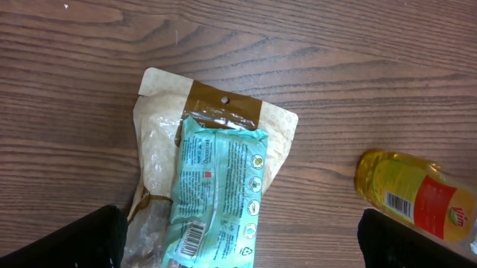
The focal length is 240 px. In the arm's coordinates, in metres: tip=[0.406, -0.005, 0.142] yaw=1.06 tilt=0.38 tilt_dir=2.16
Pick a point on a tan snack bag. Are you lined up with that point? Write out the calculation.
Tan snack bag: at (176, 97)
Spot straight below the gripper: (215, 159)
Error right in the image ≈ -0.032 m
Error up in the image ≈ 0.051 m
Image right, in the arm's axes = (cos(yaw), sin(yaw)) = (cos(1.06), sin(1.06)) = (0.489, 0.872)
Image up, in the arm's axes = (-sin(yaw), cos(yaw)) = (-0.872, 0.489)
Move = error right × image right + error up × image up = -0.032 × (0.489, 0.872) + 0.051 × (-0.872, 0.489) = (-0.060, -0.003) m
New position = tip + move = (0.406, -0.005) + (-0.060, -0.003) = (0.346, -0.008) m
Distance to move = √((-0.060)² + (-0.003)²) = 0.060 m
Lined up (within 0.02 m)? 0.060 ≥ 0.02, so no
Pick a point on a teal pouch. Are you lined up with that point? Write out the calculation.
Teal pouch: at (218, 184)
Spot straight below the gripper: (215, 159)
Error right in the image ≈ 0.002 m
Error up in the image ≈ -0.020 m
Image right, in the arm's axes = (cos(yaw), sin(yaw)) = (cos(1.06), sin(1.06)) = (0.489, 0.872)
Image up, in the arm's axes = (-sin(yaw), cos(yaw)) = (-0.872, 0.489)
Move = error right × image right + error up × image up = 0.002 × (0.489, 0.872) + (-0.020) × (-0.872, 0.489) = (0.018, -0.008) m
New position = tip + move = (0.406, -0.005) + (0.018, -0.008) = (0.424, -0.013) m
Distance to move = √(0.018² + (-0.008)²) = 0.01970 m
Lined up (within 0.02 m)? 0.01970 < 0.02, so yes
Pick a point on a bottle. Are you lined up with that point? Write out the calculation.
Bottle: at (425, 197)
Spot straight below the gripper: (215, 159)
Error right in the image ≈ 0.170 m
Error up in the image ≈ -0.030 m
Image right, in the arm's axes = (cos(yaw), sin(yaw)) = (cos(1.06), sin(1.06)) = (0.489, 0.872)
Image up, in the arm's axes = (-sin(yaw), cos(yaw)) = (-0.872, 0.489)
Move = error right × image right + error up × image up = 0.170 × (0.489, 0.872) + (-0.030) × (-0.872, 0.489) = (0.109, 0.134) m
New position = tip + move = (0.406, -0.005) + (0.109, 0.134) = (0.515, 0.129) m
Distance to move = √(0.109² + 0.134²) = 0.173 m
Lined up (within 0.02 m)? 0.173 ≥ 0.02, so no
